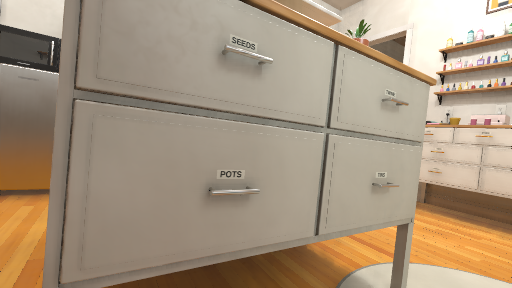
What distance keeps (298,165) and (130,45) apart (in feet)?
1.322

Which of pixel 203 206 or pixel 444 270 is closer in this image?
pixel 203 206

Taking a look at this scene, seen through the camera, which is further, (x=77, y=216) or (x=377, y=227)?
(x=377, y=227)

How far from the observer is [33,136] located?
1598 millimetres

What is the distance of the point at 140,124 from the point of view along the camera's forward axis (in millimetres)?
377

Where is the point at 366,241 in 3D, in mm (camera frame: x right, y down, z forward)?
(646, 570, 1400)

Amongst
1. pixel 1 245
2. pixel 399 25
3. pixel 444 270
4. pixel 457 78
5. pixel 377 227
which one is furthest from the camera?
pixel 399 25

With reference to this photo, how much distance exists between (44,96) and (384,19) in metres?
3.818

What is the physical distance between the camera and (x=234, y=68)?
1.493 ft

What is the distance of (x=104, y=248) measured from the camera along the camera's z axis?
363 mm

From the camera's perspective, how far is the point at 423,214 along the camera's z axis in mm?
2164

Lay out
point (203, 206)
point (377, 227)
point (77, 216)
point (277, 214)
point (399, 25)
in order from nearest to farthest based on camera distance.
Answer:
point (77, 216) < point (203, 206) < point (277, 214) < point (377, 227) < point (399, 25)

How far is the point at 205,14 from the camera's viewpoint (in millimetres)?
418

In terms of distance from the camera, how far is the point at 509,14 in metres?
2.223

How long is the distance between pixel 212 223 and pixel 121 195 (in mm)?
167

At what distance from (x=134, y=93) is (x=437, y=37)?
11.222 ft

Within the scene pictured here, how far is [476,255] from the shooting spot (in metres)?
1.356

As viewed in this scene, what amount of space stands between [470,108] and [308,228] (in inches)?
109.65

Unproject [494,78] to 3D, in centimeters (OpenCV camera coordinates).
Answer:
(226.8, -62.3, 227.8)

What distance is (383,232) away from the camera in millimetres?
1583

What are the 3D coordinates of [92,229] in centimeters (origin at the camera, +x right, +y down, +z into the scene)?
(-24.1, 12.6, 35.3)

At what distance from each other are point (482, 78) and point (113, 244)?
3.246 metres

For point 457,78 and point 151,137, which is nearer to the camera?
point 151,137
